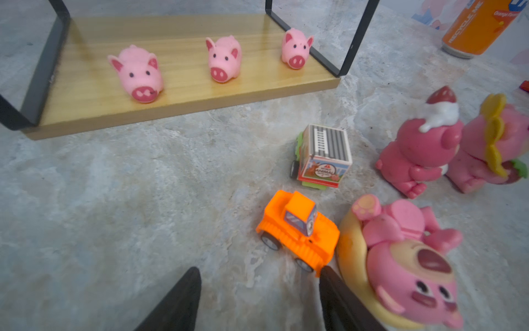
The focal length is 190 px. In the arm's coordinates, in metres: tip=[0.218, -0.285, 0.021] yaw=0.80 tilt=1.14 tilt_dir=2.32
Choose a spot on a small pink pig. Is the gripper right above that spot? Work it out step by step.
Small pink pig: at (134, 64)
Spot straight below the gripper: (257, 281)
Gap right in the image ≈ -0.098 m
Gap up in the image ≈ 0.131 m
Image right, in the arm's axes = (cos(yaw), sin(yaw)) = (cos(0.80), sin(0.80)) = (0.697, 0.717)
Image up, in the arm's axes = (-sin(yaw), cos(yaw)) = (-0.717, 0.697)
Move = gap right × image right + gap up × image up = -0.098 × (0.697, 0.717) + 0.131 × (-0.717, 0.697) = (-0.162, 0.021) m
Target = tip + move = (0.218, -0.285) + (-0.162, 0.021) = (0.056, -0.264) m
Distance to move = √((-0.162)² + 0.021²) = 0.163 m
Lined up (within 0.02 m)? 0.163 ≥ 0.02, so no
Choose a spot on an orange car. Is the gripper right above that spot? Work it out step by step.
Orange car: at (293, 225)
Spot straight below the gripper: (257, 281)
Gap right in the image ≈ 0.017 m
Gap up in the image ≈ 0.020 m
Image right, in the arm's axes = (cos(yaw), sin(yaw)) = (cos(0.80), sin(0.80)) = (0.697, 0.717)
Image up, in the arm's axes = (-sin(yaw), cos(yaw)) = (-0.717, 0.697)
Move = gap right × image right + gap up × image up = 0.017 × (0.697, 0.717) + 0.020 × (-0.717, 0.697) = (-0.002, 0.026) m
Target = tip + move = (0.218, -0.285) + (-0.002, 0.026) = (0.216, -0.259) m
Distance to move = √((-0.002)² + 0.026²) = 0.026 m
Lined up (within 0.02 m)? 0.026 ≥ 0.02, so no
